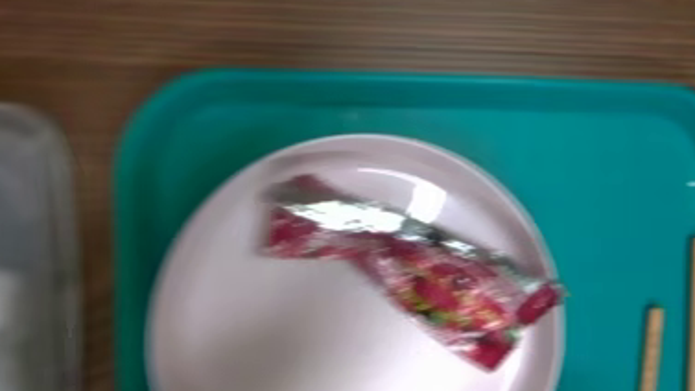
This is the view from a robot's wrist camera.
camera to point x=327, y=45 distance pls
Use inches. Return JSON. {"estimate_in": 11.5}
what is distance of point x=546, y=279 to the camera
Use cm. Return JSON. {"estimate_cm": 26.3}
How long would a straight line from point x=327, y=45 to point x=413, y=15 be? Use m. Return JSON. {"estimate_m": 0.045}
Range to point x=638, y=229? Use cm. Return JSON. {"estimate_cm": 30.0}
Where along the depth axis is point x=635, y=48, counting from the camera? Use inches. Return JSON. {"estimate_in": 11.8}
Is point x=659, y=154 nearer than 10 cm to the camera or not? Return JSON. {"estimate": false}
